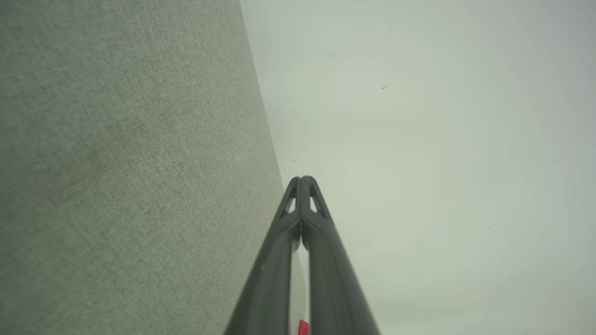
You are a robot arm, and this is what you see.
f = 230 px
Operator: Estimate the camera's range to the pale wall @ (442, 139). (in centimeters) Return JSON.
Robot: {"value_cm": 50.8}
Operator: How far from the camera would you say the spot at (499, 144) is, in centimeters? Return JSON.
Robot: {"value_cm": 49.5}
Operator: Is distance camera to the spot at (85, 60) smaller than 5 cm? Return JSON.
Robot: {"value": false}
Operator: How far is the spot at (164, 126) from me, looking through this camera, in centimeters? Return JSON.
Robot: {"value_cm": 18.4}
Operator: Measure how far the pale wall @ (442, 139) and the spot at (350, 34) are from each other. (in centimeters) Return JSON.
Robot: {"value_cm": 30.6}
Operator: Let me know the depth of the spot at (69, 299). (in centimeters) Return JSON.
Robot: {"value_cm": 11.4}
